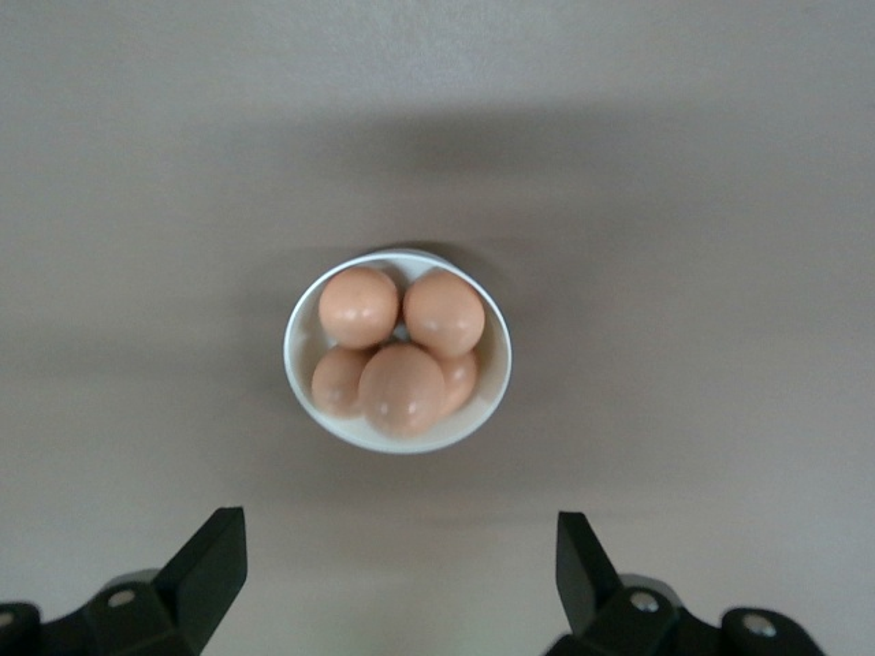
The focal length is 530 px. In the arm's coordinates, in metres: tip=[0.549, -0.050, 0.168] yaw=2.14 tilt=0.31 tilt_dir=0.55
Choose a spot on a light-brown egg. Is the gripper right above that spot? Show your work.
Light-brown egg: pixel (445, 317)
Spot straight below the gripper: (417, 356)
Gap right in the picture ≈ 0.014 m
Gap up in the picture ≈ 0.018 m
Picture right, in the arm's axes = (cos(yaw), sin(yaw)) = (cos(2.14), sin(2.14)) = (-0.539, 0.842)
Picture up, in the arm's axes = (-sin(yaw), cos(yaw)) = (-0.842, -0.539)
Move = gap right · picture right + gap up · picture up = 0.014 · (-0.539, 0.842) + 0.018 · (-0.842, -0.539) = (-0.023, 0.002) m
New position = tip + move = (0.549, -0.050) + (-0.023, 0.002) = (0.526, -0.048) m
Length of the move = √((-0.023)² + 0.002²) = 0.023 m
Lined up (within 0.02 m)? 0.023 ≥ 0.02, so no
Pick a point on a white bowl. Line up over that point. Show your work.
White bowl: pixel (305, 345)
Spot straight below the gripper: (417, 356)
Gap right in the picture ≈ -0.063 m
Gap up in the picture ≈ -0.005 m (measured parallel to the ground, though from here the point appears above the landing spot)
Picture right, in the arm's axes = (cos(yaw), sin(yaw)) = (cos(2.14), sin(2.14)) = (-0.539, 0.842)
Picture up, in the arm's axes = (-sin(yaw), cos(yaw)) = (-0.842, -0.539)
Move = gap right · picture right + gap up · picture up = -0.063 · (-0.539, 0.842) + (-0.005) · (-0.842, -0.539) = (0.038, -0.050) m
New position = tip + move = (0.549, -0.050) + (0.038, -0.050) = (0.587, -0.100) m
Length of the move = √(0.038² + (-0.050)²) = 0.063 m
Lined up to begin with (within 0.02 m)? 0.063 ≥ 0.02, so no
